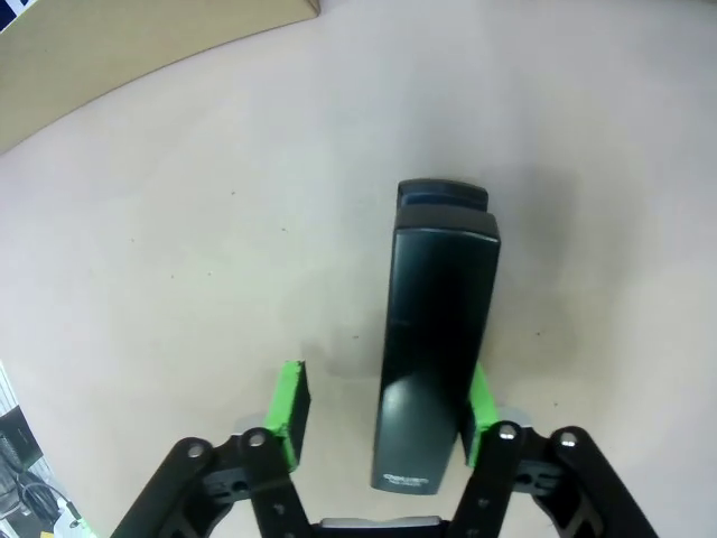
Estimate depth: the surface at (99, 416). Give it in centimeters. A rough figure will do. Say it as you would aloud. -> Twenty-one centimetres.
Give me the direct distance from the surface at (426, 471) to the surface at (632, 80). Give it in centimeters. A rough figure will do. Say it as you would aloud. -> Seventeen centimetres.
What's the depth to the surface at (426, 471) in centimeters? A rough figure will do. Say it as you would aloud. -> Fourteen centimetres.
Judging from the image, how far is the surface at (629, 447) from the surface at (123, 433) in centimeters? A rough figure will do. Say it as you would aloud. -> Twenty-nine centimetres.
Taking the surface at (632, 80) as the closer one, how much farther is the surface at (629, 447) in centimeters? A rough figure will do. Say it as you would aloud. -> Four centimetres.
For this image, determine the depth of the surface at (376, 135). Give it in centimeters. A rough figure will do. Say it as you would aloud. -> Fourteen centimetres.
